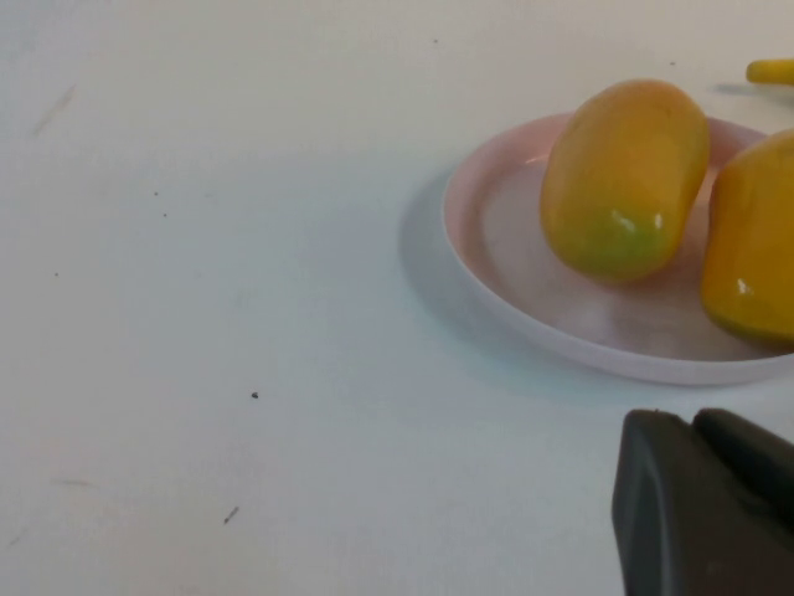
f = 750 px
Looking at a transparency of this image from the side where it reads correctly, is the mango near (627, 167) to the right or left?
right
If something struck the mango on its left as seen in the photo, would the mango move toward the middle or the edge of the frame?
the edge
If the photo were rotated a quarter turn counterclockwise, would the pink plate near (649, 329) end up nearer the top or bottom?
top
